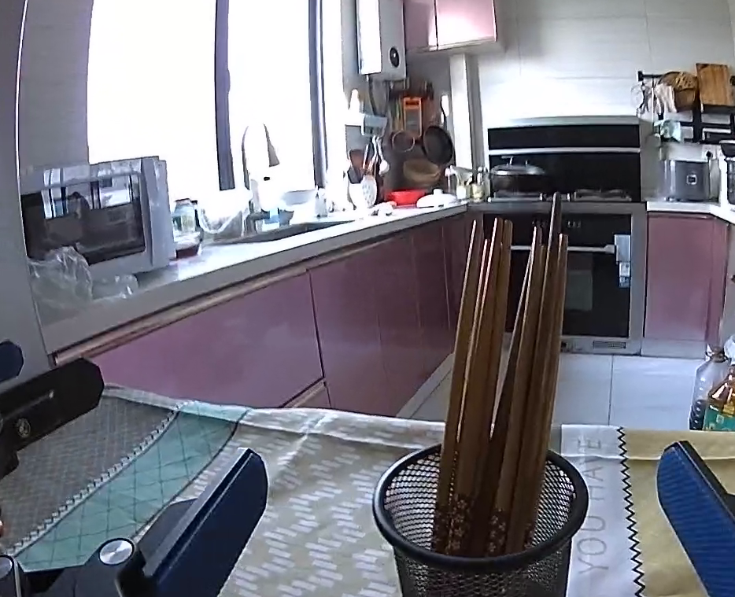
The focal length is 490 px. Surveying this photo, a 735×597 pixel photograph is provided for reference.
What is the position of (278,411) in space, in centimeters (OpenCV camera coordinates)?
(-8.9, 10.9, 46.1)

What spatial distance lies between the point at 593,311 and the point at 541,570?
2.353 meters

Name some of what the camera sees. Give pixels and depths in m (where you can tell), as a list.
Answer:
- black mesh cup [485,569]
- microwave [99,222]: 0.884 m

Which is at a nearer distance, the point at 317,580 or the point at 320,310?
the point at 317,580

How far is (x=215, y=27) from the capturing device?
173.1 cm

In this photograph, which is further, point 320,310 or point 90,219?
point 320,310

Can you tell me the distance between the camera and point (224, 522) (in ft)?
0.300

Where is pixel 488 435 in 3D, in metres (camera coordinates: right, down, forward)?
(0.057, 0.066, 0.220)

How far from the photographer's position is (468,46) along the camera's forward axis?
253.3 centimetres

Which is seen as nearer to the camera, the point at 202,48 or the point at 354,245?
the point at 354,245

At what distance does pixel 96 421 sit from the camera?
49.3 centimetres

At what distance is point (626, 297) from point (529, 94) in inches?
53.86

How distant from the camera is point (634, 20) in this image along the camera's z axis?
86.28 inches

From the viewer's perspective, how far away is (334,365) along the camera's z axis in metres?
1.395

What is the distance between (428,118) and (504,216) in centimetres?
94.0

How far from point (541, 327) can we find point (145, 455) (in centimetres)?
39.4

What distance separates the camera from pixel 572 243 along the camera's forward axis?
2212 millimetres

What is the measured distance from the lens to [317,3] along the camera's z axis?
231.0cm
